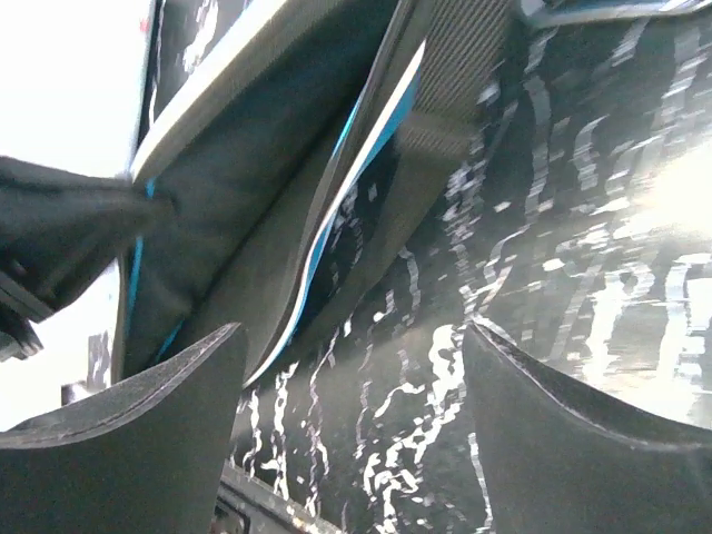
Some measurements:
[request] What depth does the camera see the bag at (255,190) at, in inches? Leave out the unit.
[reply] 11.9
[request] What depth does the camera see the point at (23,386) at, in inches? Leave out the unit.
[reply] 26.6
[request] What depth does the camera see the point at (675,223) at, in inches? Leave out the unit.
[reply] 10.0
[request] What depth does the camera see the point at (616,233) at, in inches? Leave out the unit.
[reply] 10.6
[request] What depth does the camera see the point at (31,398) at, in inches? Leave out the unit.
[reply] 27.0
